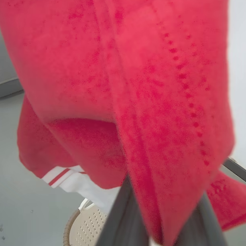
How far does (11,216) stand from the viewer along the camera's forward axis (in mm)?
610

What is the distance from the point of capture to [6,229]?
583 millimetres

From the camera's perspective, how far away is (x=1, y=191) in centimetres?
66.7

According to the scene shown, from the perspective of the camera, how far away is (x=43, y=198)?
648 mm

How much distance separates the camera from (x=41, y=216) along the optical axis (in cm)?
60.5

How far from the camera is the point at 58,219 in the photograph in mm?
599

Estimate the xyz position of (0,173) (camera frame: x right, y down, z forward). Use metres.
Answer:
(-0.402, 0.167, 0.716)

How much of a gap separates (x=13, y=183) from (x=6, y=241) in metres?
0.175

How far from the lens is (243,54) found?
46.7 centimetres

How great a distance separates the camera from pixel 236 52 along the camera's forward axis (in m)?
0.481

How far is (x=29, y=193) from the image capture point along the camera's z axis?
0.662 m

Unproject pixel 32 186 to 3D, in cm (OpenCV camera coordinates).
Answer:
(-28.5, 20.3, 67.8)

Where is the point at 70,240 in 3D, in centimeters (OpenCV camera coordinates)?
(-9.9, 22.6, 40.0)
